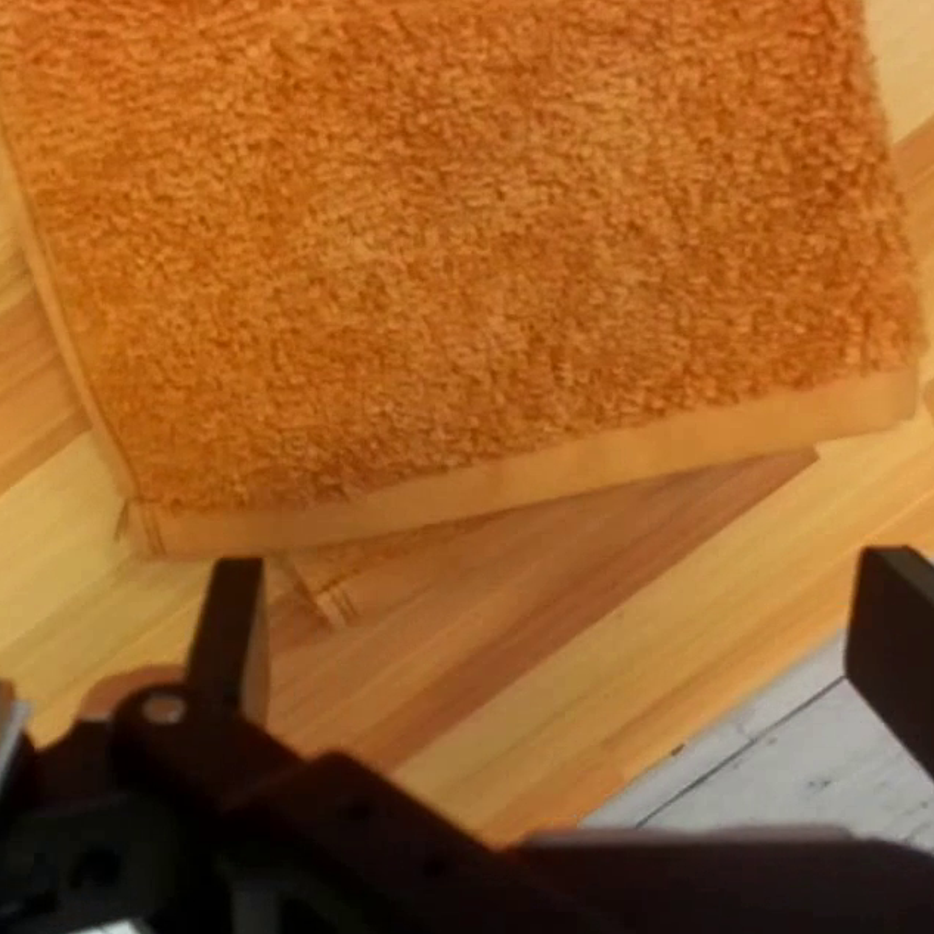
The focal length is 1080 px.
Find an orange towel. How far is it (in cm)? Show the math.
Position in the image: (456, 196)
Edges: (32, 259), (883, 121)
Apparent size = √((883 − 32)² + (259 − 121)²) = 862 px
Real size ≈ 17.3 cm
Depth = focal length × real size / apparent size = 1080 × 17.3 / 862 = 21.7 cm
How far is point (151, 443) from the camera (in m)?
0.23
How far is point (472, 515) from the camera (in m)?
0.25
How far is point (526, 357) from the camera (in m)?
0.23
